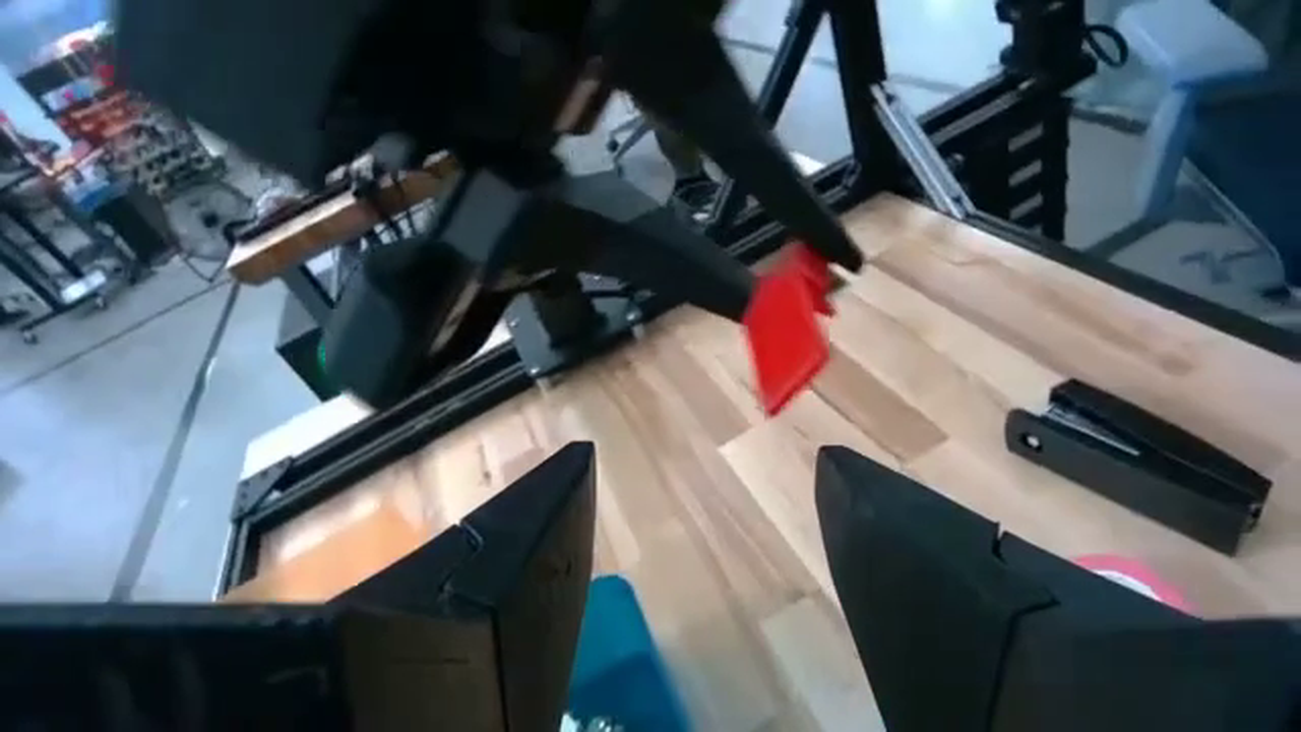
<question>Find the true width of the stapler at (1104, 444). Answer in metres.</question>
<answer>0.052 metres</answer>
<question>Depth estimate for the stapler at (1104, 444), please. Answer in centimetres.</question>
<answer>37.0 centimetres</answer>
